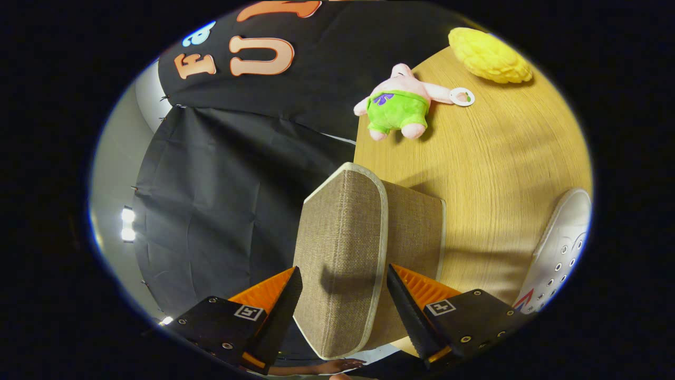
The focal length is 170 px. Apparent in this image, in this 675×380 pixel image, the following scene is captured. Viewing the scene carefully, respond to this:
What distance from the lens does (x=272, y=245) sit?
0.80m

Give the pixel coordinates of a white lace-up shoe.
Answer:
(562,248)

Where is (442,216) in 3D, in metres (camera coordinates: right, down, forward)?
(0.160, 0.036, 0.240)

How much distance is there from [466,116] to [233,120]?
1102 millimetres

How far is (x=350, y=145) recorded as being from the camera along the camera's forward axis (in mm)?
1096

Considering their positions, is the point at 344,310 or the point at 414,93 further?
the point at 414,93

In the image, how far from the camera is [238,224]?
2.486 feet

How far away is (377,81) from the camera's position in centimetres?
60.0

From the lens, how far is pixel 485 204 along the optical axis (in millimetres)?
177

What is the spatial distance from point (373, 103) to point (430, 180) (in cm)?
22.3

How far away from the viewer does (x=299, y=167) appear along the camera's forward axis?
942mm

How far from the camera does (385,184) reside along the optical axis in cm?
19.8

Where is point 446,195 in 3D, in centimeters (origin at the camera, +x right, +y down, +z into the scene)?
(17.4, -0.3, 25.2)

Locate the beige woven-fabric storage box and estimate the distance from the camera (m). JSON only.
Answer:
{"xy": [414, 231], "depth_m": 0.203}

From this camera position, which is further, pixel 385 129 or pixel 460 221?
pixel 385 129

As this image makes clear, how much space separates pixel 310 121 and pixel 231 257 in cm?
98.5

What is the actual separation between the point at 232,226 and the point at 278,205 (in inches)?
11.14

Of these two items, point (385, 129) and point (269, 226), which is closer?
point (385, 129)

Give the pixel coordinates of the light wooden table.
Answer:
(505,173)

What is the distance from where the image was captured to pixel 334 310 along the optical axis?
0.13 m

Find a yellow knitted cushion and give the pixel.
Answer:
(490, 55)
